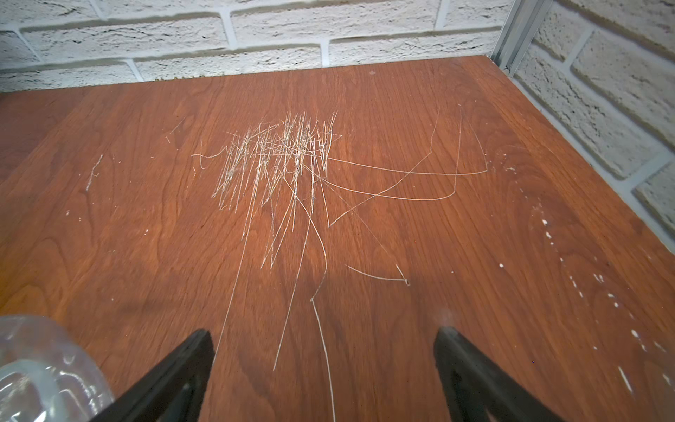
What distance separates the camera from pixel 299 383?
143mm

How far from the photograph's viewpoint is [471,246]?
187mm

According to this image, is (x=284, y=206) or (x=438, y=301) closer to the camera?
(x=438, y=301)

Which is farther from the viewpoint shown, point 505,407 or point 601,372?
point 601,372

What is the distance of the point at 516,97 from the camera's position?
0.308 m

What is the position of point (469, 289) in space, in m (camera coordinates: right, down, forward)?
(0.102, 0.054, 0.168)

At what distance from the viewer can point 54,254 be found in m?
0.199

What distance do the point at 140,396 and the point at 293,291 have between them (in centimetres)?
11.6

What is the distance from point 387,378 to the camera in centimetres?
14.2

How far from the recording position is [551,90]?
0.297 metres

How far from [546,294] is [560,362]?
0.039m

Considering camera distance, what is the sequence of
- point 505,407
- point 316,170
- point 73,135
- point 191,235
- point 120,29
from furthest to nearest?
point 120,29, point 73,135, point 316,170, point 191,235, point 505,407

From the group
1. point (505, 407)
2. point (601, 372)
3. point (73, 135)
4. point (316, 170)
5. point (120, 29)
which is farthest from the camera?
point (120, 29)

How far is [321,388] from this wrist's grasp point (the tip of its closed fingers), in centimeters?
6.8

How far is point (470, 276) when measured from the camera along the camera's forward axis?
0.173 meters

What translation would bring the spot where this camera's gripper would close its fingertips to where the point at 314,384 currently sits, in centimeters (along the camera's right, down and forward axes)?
(-0.7, 4.9, 4.8)

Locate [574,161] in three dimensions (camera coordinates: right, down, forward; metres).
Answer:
(0.249, -0.043, 0.236)

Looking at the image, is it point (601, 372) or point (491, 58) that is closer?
point (601, 372)

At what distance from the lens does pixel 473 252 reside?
7.22 inches

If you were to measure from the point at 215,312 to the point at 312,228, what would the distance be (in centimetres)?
9.2

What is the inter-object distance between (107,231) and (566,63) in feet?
1.694

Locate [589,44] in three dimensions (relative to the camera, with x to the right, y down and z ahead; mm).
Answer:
(286, -164, 256)

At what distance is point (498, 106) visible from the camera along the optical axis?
29.7cm

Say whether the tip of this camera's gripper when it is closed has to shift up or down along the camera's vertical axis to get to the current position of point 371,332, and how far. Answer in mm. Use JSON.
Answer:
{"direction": "down", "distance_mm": 27}

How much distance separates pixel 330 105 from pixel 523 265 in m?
0.253

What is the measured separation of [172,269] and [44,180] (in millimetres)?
199

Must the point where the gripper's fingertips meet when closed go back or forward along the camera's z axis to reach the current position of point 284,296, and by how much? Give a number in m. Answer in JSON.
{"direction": "forward", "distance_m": 0.077}
